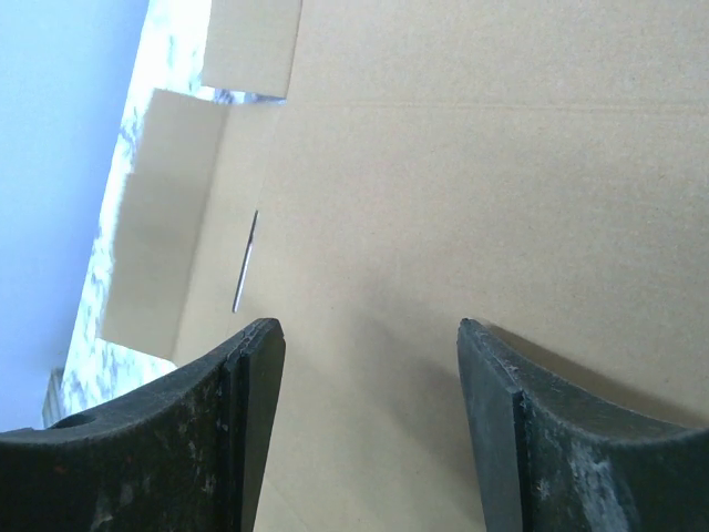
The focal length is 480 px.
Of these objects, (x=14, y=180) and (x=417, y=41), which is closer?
(x=417, y=41)

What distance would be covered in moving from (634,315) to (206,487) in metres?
0.10

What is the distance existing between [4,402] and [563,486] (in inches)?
31.28

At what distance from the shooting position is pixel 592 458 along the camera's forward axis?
0.05 m

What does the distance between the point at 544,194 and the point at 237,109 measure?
0.23 metres

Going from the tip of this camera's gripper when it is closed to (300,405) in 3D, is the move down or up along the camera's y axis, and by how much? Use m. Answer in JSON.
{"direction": "down", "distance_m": 0.043}

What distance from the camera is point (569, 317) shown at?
0.13 metres

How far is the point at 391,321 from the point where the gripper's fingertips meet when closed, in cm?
3.2

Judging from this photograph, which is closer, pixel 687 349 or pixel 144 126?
pixel 687 349

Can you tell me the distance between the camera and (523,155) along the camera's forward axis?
14.4 centimetres

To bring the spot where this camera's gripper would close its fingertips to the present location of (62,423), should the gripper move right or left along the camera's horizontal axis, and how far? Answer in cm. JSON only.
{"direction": "left", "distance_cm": 5.0}

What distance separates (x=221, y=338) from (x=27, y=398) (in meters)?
0.55

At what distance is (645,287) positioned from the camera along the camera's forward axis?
114 millimetres

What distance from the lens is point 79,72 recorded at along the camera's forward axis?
572 millimetres

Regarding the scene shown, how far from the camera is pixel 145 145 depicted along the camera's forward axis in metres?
0.32

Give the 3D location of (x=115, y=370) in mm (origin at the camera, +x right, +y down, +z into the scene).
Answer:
(-219, 96, 455)

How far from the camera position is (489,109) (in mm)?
156

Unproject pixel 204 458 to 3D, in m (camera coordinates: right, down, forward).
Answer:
(-0.027, 0.034, 0.087)

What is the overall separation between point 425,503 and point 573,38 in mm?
152

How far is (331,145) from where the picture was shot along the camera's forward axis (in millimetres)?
223

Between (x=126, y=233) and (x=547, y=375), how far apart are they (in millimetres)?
302

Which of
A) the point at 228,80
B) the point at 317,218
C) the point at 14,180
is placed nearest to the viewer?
the point at 317,218

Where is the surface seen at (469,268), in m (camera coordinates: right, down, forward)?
(0.037, 0.001, 0.155)

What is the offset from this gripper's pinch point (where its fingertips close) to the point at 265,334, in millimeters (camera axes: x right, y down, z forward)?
(-28, -2, -20)

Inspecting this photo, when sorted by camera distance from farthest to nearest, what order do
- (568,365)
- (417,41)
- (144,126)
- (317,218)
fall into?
1. (144,126)
2. (317,218)
3. (417,41)
4. (568,365)

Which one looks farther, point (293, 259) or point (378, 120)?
point (293, 259)

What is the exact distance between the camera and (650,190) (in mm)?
115
